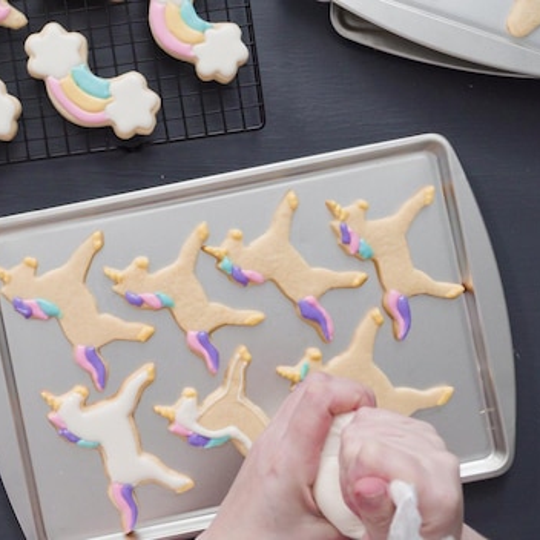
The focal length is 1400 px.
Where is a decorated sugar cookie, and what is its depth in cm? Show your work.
Position in the image: (368, 372)
Edge pixels: (307, 349), (447, 401)
Apparent size = sqrt((447 - 307)**2 + (401 - 349)**2) = 149 px
True size ~ 11.2 cm
Depth = focal length * true size / apparent size = 1400 * 11.2 / 149 = 105.2 cm
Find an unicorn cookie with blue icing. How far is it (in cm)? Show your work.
Position in the image: (390, 253)
Edge pixels: (359, 200), (411, 325)
Apparent size = sqrt((411 - 359)**2 + (325 - 200)**2) = 135 px
True size ~ 10.3 cm
Depth = focal length * true size / apparent size = 1400 * 10.3 / 135 = 106.8 cm
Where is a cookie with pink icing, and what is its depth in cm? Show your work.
Position in the image: (115, 441)
Edge pixels: (77, 385), (138, 514)
Apparent size = sqrt((138 - 77)**2 + (514 - 385)**2) = 143 px
True size ~ 10.9 cm
Depth = focal length * true size / apparent size = 1400 * 10.9 / 143 = 106.7 cm
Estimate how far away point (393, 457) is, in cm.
84.8
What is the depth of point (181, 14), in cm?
104.8
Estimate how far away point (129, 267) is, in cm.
106.9
